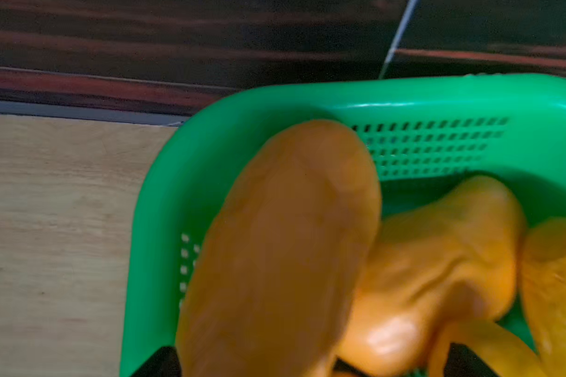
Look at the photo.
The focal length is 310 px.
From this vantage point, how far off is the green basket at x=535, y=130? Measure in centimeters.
16.3 cm
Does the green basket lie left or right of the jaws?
right
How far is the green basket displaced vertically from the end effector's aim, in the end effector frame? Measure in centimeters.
up by 3.7 cm
